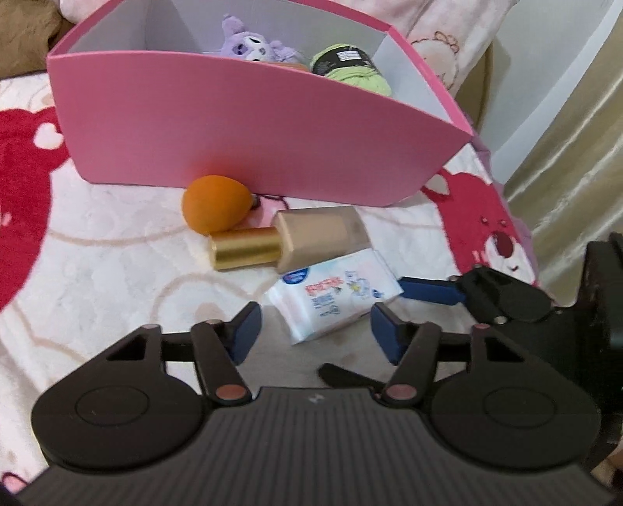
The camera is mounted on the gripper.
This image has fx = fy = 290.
Camera depth of the pink box at (154, 111) relative to the purple plush: closer.
In this shot, the vertical image direction of the pink box at (154, 111) with respect to the orange sponge is up.
To place the pink box at (154, 111) at the foundation bottle, the robot would have to move it horizontally to the right in the image.
To reach the horizontal middle of the picture, the orange sponge must slide right.
